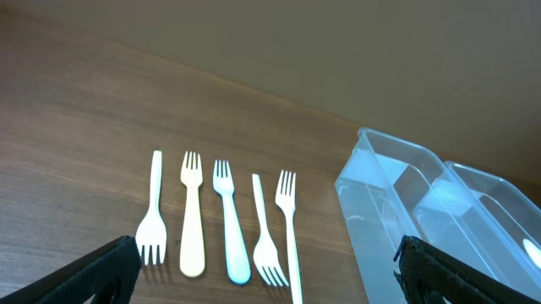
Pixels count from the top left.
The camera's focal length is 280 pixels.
In gripper-forward terms, how far away is the white plastic fork @ (150, 236) from the tips? Give it in inches. Round it. Number only.
=> 5
Is the white plastic fork @ (150, 236) left or right of the robot hand?
=> left
Is the white utensil handle @ (192, 244) less than 20 inches from where the fingers end? Reply YES or NO.
=> YES.
